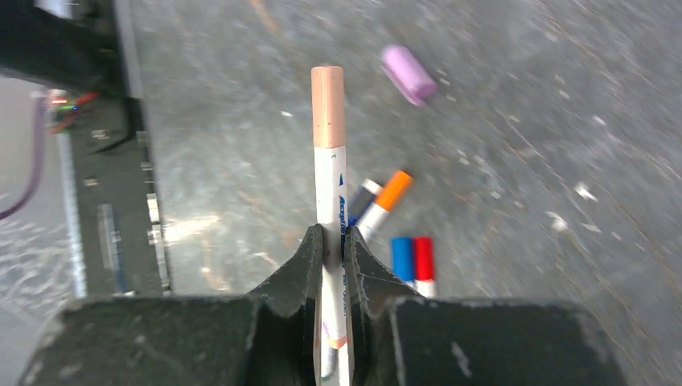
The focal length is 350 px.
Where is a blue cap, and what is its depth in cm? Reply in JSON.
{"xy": [401, 243], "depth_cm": 24.6}
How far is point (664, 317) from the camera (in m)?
0.199
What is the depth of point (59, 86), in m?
0.346
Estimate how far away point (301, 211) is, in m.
0.289
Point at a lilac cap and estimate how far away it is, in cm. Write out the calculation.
Location: (408, 75)
Edges: (386, 48), (426, 97)
Apparent size = √((426 - 386)² + (97 - 48)²) = 63 px
Real size ≈ 4.6 cm
Distance from the camera = focal length · real size / apparent size = 350 · 4.6 / 63 = 25.6 cm
